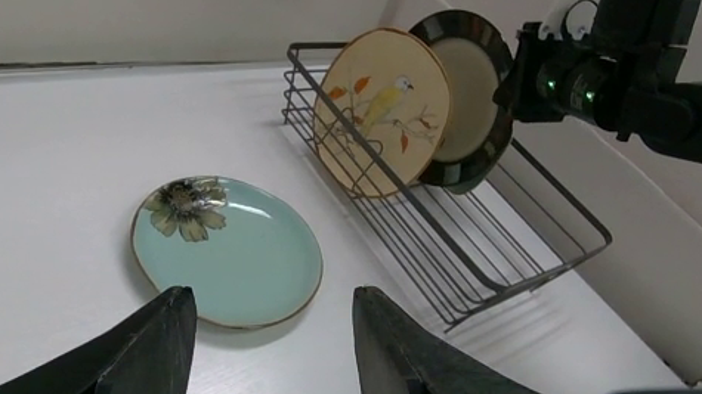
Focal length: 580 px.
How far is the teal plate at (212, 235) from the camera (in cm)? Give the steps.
Real size ≈ 19.4 cm
Opposite edges: (148, 197), (307, 302)
Size in pixels = √((307 - 148)² + (302 - 197)²) = 191 px
Distance = focal length · real size / size in pixels = 580 · 19.4 / 191 = 58.9 cm
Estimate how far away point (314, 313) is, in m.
0.588
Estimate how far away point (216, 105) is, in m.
0.773
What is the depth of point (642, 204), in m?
0.767
